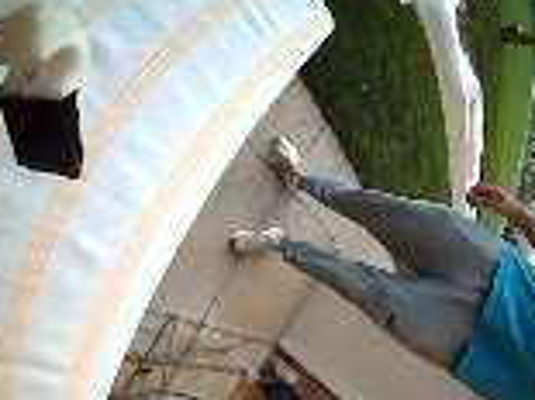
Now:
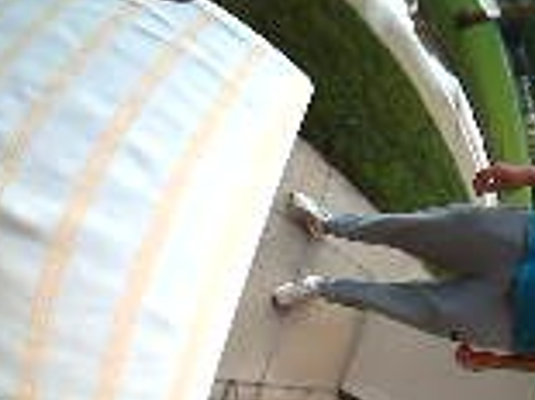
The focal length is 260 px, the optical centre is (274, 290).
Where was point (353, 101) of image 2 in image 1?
[370, 66]
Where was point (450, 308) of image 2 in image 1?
[400, 302]
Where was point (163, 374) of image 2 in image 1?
[80, 315]
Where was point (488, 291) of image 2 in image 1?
[441, 297]
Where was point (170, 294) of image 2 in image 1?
[99, 225]
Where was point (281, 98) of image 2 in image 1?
[289, 25]
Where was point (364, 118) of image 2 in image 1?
[375, 87]
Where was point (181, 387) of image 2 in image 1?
[98, 332]
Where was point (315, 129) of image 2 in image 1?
[321, 80]
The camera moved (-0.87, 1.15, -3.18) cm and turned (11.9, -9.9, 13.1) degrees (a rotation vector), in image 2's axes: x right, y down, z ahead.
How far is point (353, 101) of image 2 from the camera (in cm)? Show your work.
Same point in image 1: (370, 66)
Lens distortion: too large to triangulate
Depth by eye ≈ 127.2 cm
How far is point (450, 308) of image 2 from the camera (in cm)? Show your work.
Same point in image 1: (400, 302)
Lens distortion: too large to triangulate
Depth by eye ≈ 65.0 cm
